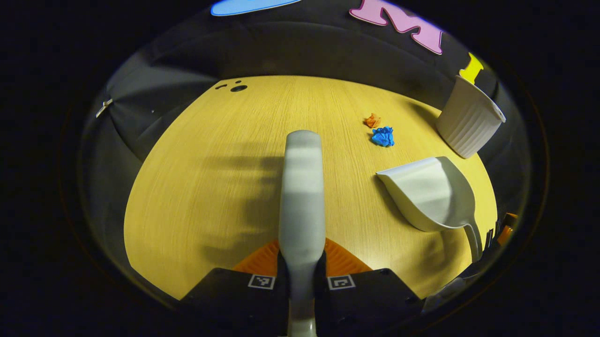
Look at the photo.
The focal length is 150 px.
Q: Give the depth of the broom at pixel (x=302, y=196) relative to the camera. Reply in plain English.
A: Looks like 4.6 inches.
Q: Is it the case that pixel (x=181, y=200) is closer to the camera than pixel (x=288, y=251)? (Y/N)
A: N
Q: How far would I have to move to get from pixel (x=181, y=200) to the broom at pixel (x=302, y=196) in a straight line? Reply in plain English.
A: About 7.3 inches apart.
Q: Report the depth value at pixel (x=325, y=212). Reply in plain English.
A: 7.0 inches.
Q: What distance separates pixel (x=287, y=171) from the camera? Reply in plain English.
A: 5.1 inches or so.
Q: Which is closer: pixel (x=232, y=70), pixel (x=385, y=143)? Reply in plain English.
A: pixel (x=385, y=143)
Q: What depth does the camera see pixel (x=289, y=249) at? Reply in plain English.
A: Pixel (x=289, y=249) sits about 3.8 inches away.
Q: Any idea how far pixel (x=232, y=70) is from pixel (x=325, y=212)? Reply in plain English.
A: Somewhere around 23.1 inches.
